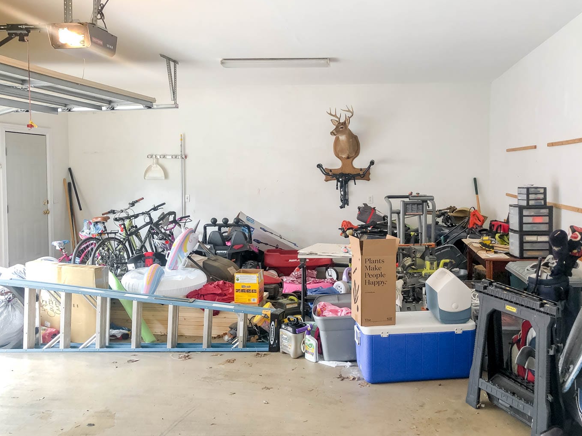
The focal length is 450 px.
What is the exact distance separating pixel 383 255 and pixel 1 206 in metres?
5.18

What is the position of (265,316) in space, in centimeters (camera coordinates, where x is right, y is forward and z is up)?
(-22, 385, -85)

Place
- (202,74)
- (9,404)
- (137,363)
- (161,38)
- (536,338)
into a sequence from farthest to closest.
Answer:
1. (202,74)
2. (161,38)
3. (137,363)
4. (9,404)
5. (536,338)

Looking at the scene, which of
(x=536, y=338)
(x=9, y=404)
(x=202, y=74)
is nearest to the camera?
(x=536, y=338)

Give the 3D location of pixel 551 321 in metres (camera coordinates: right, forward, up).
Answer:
(1.34, 2.29, -0.53)

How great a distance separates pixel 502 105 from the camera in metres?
5.93

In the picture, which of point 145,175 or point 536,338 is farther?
point 145,175

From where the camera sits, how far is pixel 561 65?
13.5 feet

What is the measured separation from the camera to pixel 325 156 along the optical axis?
679 cm

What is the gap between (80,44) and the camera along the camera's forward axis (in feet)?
10.4

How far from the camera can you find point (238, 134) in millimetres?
6890

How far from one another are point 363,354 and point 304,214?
153 inches

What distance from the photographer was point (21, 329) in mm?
3966

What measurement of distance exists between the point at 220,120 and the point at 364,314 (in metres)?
4.67

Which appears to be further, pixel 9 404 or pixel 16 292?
pixel 16 292

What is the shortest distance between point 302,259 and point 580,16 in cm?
315

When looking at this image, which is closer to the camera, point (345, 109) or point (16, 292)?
point (16, 292)

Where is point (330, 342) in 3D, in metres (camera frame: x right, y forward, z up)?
(0.30, 3.44, -0.96)

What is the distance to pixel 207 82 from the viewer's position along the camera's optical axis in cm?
648

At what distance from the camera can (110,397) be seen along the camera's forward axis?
2965mm

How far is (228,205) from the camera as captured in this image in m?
7.01

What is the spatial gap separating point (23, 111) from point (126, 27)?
1.26 meters

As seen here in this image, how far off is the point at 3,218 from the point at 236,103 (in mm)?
3542
